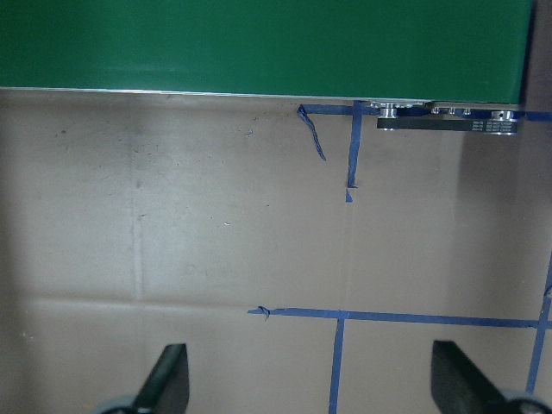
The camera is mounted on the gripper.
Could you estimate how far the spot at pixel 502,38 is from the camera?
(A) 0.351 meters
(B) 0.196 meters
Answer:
A
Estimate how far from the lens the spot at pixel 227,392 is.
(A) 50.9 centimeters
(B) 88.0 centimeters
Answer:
A
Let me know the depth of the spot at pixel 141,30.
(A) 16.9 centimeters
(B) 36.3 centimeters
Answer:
B
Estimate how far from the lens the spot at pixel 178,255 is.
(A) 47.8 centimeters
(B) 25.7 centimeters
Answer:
A
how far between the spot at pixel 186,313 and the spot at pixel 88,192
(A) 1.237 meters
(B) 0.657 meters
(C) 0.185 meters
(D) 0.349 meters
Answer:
C
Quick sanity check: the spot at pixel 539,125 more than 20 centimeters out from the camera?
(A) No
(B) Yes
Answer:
B
